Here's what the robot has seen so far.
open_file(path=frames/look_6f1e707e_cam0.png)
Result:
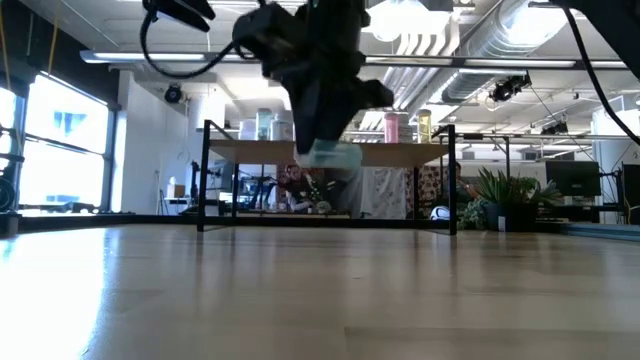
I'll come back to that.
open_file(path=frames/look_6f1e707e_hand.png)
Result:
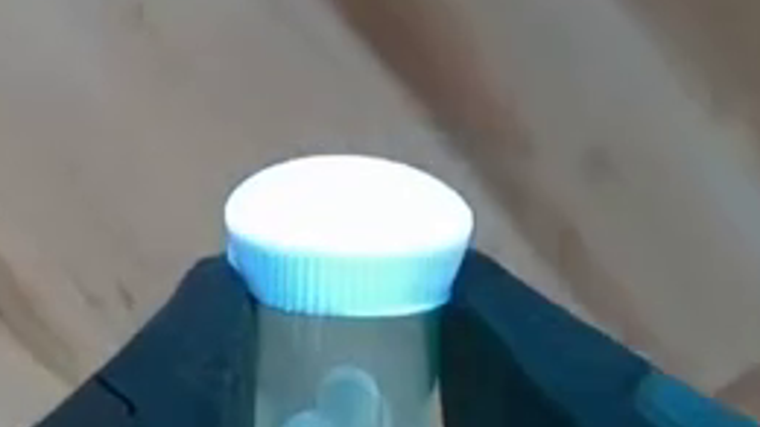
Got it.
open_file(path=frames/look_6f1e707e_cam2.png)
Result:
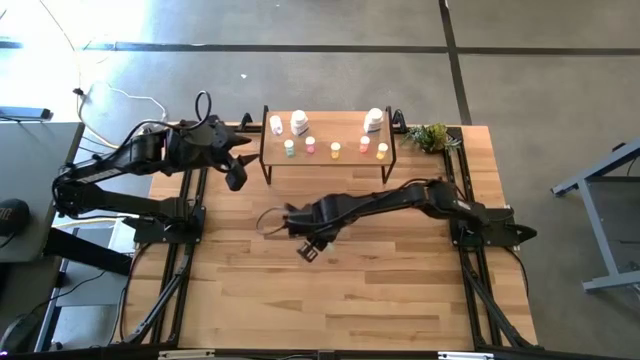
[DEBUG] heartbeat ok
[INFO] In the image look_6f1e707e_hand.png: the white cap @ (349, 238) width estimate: 25 mm
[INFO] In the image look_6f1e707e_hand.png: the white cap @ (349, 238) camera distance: 95 mm
